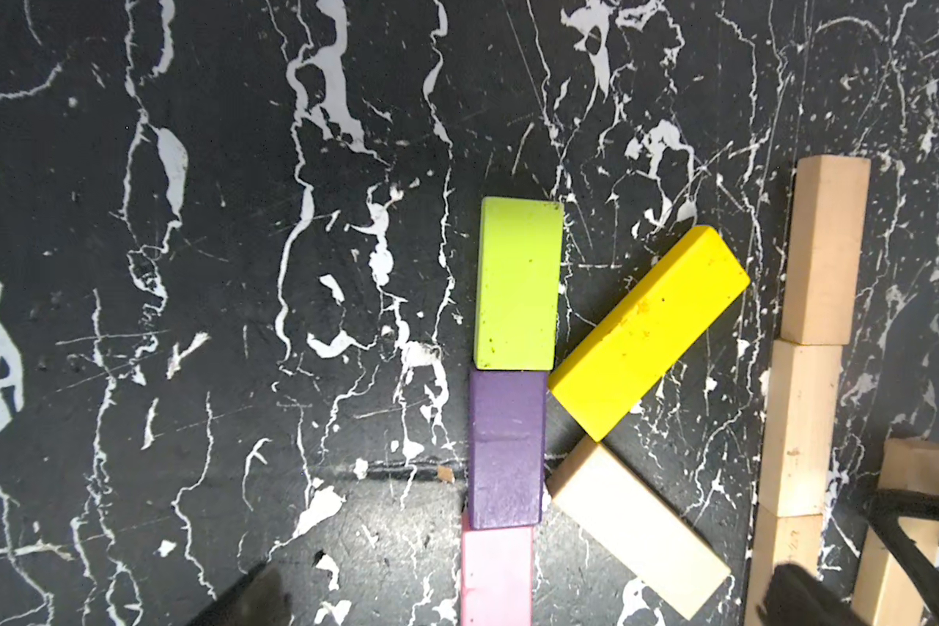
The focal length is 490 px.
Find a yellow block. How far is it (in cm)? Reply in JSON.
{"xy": [691, 285], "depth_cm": 19.9}
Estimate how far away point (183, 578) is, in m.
0.189
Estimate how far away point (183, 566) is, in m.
0.189
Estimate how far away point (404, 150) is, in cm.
18.5
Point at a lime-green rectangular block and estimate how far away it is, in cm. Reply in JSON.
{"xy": [520, 224], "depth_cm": 18.2}
